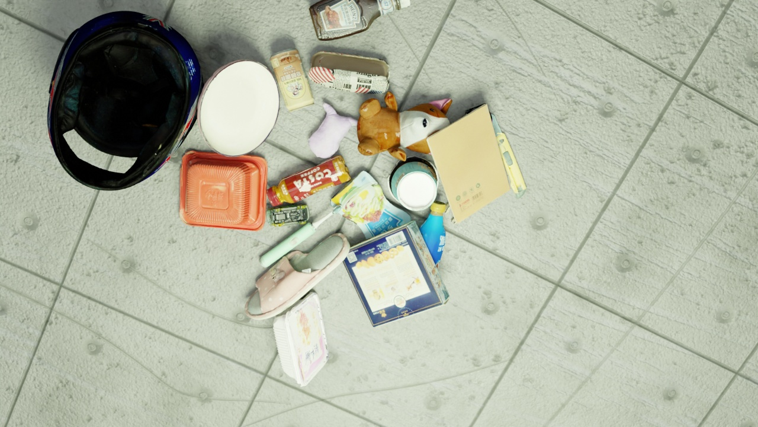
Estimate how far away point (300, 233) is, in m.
1.16
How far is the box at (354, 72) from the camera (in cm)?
107.9
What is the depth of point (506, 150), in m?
1.15
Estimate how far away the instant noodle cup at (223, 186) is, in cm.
113.3
